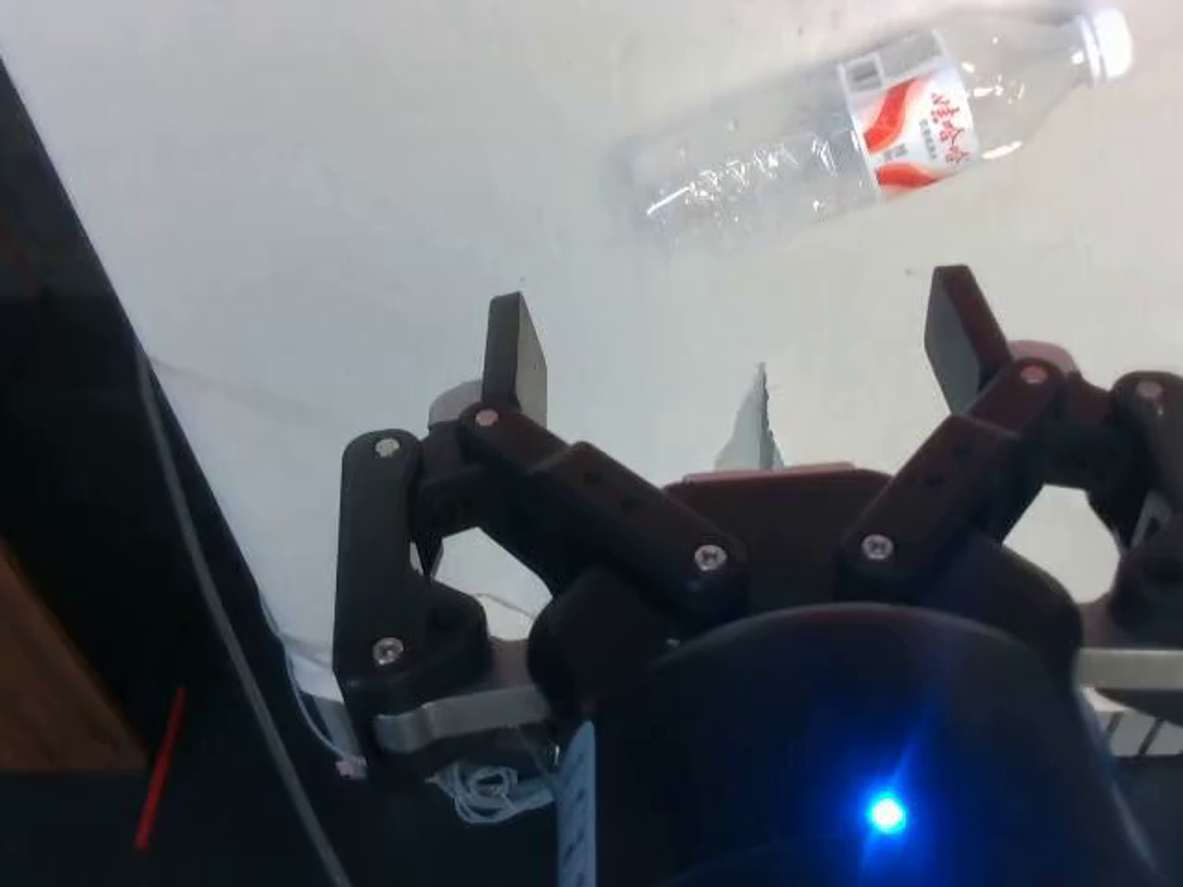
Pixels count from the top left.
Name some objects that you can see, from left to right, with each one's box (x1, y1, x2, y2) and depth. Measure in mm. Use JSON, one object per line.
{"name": "brown wooden board", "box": [0, 545, 144, 771], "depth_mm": 1036}
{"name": "red stick", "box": [133, 687, 187, 852], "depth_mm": 1120}
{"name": "clear plastic bottle", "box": [632, 9, 1133, 238], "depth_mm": 498}

